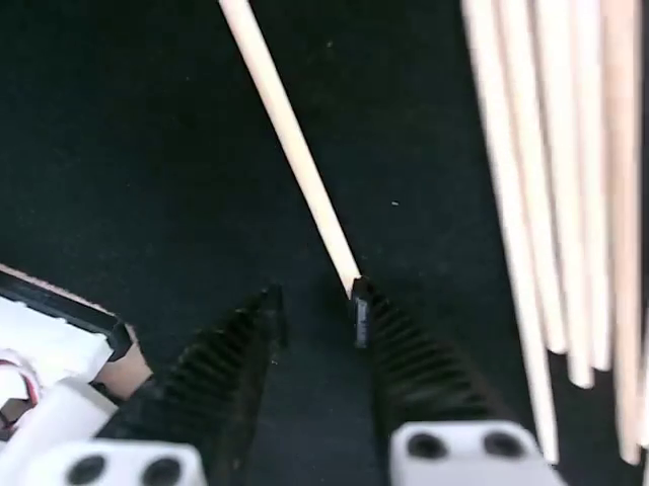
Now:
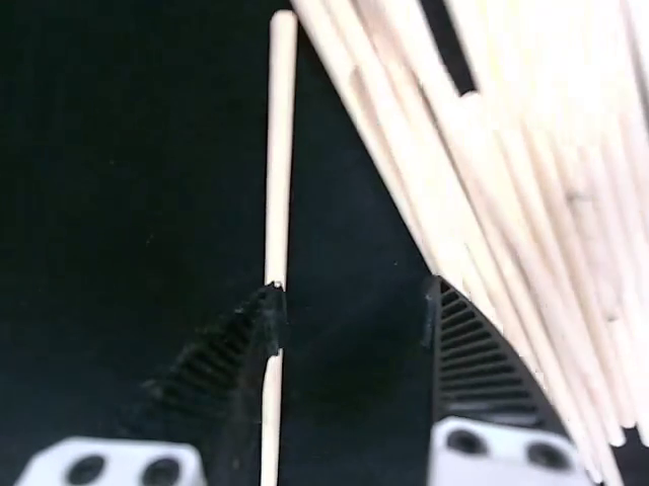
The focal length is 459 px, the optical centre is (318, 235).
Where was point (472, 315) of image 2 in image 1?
on the gripper
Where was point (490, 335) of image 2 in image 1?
on the gripper
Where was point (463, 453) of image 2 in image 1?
on the gripper
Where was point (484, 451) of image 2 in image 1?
on the gripper
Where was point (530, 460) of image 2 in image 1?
on the gripper
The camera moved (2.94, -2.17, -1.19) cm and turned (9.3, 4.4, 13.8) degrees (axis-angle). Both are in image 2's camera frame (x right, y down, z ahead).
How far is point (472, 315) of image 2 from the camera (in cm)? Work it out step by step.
In image 1: it moves with the camera, so can't triangulate
Depth by eye ≈ 10.9 cm
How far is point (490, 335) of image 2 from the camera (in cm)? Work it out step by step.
In image 1: it moves with the camera, so can't triangulate
Depth by eye ≈ 10.1 cm
